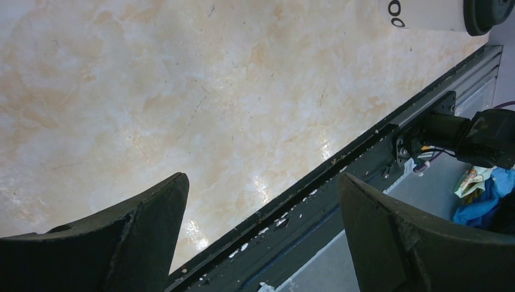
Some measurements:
To line up with the lid, the gripper must shift right.
Depth-wise, along the approach, the lid lies in front of the fingers by 187 mm.
